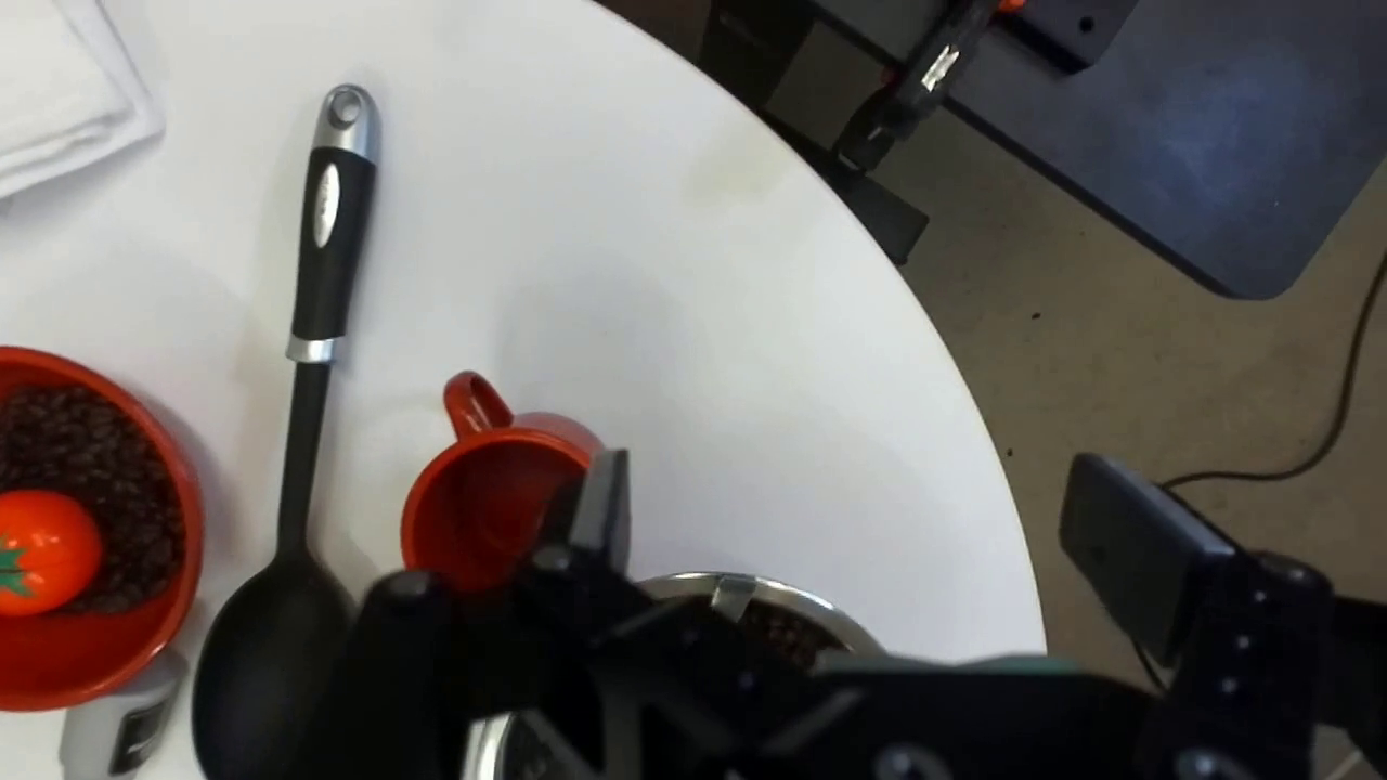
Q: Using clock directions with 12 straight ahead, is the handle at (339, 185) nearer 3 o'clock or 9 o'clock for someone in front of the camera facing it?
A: 3 o'clock
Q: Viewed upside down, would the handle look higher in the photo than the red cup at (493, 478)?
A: no
